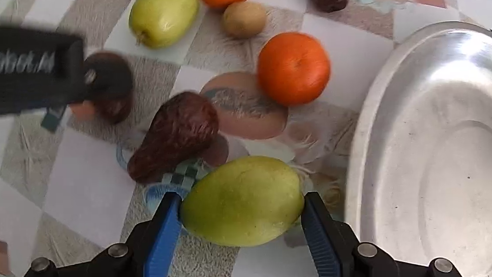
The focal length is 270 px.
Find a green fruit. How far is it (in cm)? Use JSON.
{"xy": [249, 200], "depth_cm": 10.8}
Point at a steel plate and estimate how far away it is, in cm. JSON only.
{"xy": [458, 167], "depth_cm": 13.9}
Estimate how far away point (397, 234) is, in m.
0.132
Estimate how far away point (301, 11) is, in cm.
17.6
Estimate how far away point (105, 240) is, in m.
0.142
